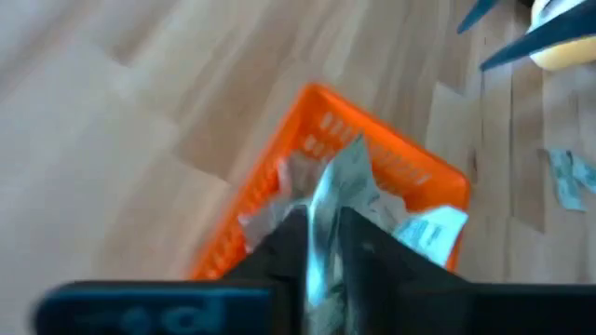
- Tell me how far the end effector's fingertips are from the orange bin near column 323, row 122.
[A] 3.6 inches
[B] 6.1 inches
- [A]
